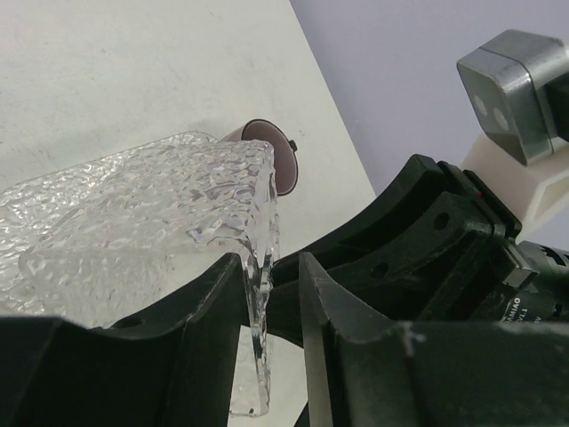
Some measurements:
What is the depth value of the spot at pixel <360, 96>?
75.7 centimeters.
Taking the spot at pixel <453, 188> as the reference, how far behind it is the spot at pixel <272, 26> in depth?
48.0 centimeters.
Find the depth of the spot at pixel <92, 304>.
13.3 centimeters.
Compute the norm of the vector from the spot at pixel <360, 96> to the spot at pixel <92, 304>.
73.1 centimeters.
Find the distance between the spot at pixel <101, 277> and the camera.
12.6 centimeters.
